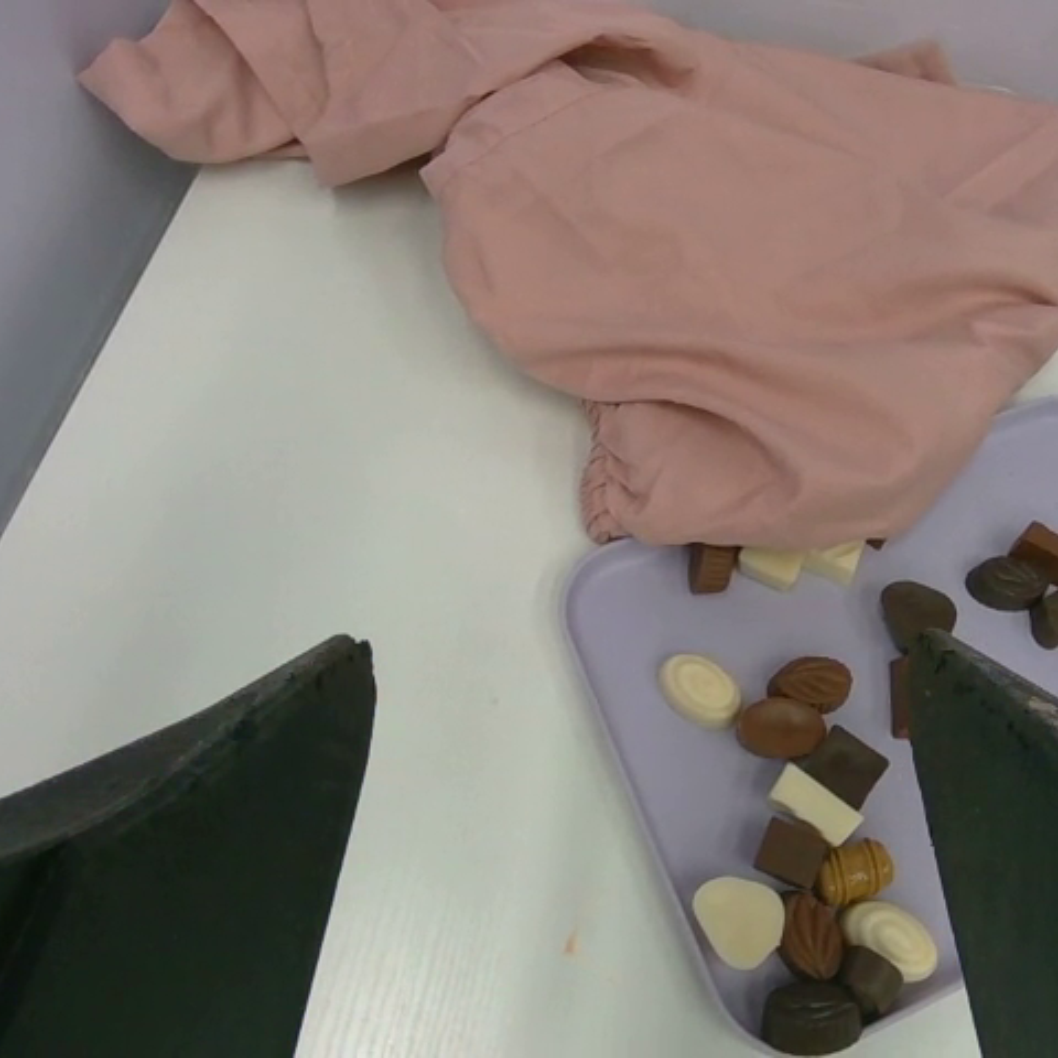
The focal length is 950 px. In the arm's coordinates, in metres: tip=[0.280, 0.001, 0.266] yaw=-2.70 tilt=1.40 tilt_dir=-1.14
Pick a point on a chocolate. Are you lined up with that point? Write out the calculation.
Chocolate: pixel (812, 1015)
Where the gripper would land if it went straight down: (597, 899)
Error right in the picture ≈ 0.077 m
Error up in the picture ≈ -0.042 m
Picture right, in the arm's axes = (cos(yaw), sin(yaw)) = (cos(-2.70), sin(-2.70)) = (-0.904, -0.427)
Picture up, in the arm's axes = (-sin(yaw), cos(yaw)) = (0.427, -0.904)
Move = error right × picture right + error up × picture up = 0.077 × (-0.904, -0.427) + (-0.042) × (0.427, -0.904) = (-0.088, 0.005) m
Goal = tip + move = (0.280, 0.001) + (-0.088, 0.005) = (0.192, 0.006) m
Distance to move = √((-0.088)² + 0.005²) = 0.088 m
Lined up (within 0.02 m)? 0.088 ≥ 0.02, so no
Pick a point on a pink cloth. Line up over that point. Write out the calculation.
Pink cloth: pixel (774, 236)
Where the gripper would land if it went straight down: (597, 899)
Error right in the picture ≈ 0.081 m
Error up in the picture ≈ 0.304 m
Picture right, in the arm's axes = (cos(yaw), sin(yaw)) = (cos(-2.70), sin(-2.70)) = (-0.904, -0.427)
Picture up, in the arm's axes = (-sin(yaw), cos(yaw)) = (0.427, -0.904)
Move = error right × picture right + error up × picture up = 0.081 × (-0.904, -0.427) + 0.304 × (0.427, -0.904) = (0.057, -0.309) m
Goal = tip + move = (0.280, 0.001) + (0.057, -0.309) = (0.337, -0.308) m
Distance to move = √(0.057² + (-0.309)²) = 0.314 m
Lined up before moving (within 0.02 m)? 0.314 ≥ 0.02, so no
